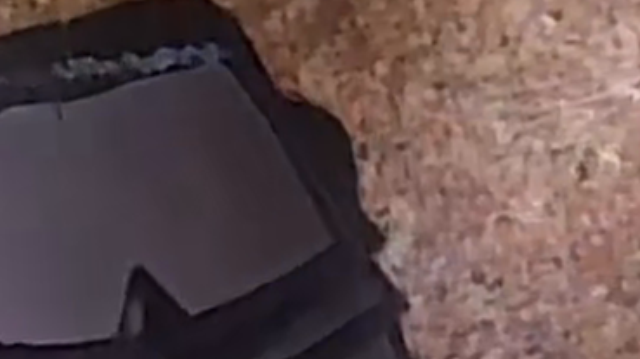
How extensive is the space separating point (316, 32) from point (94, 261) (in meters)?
0.083

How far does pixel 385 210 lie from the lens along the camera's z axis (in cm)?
35.1

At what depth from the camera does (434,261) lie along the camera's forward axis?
353mm

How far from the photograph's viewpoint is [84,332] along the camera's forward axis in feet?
1.057

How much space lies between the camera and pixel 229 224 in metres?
0.328

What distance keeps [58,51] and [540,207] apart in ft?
0.425

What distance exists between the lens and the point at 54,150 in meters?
0.325

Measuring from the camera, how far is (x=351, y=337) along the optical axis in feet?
1.119

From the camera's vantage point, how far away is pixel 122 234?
0.325 metres

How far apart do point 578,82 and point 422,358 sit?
3.27 inches

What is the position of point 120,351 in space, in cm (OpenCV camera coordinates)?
(-4.7, 4.1, 32.5)

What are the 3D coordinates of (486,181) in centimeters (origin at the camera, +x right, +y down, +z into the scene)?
(4.3, 0.0, 35.6)

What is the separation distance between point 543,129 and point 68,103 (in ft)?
0.404

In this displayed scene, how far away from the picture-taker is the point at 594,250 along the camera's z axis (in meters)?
0.359

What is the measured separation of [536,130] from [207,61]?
3.56 inches

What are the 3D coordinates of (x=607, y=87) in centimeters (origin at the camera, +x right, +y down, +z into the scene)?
(7.6, -2.4, 36.1)

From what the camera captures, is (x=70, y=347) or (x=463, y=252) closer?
(x=70, y=347)

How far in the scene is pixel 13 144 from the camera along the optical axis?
1.063 feet
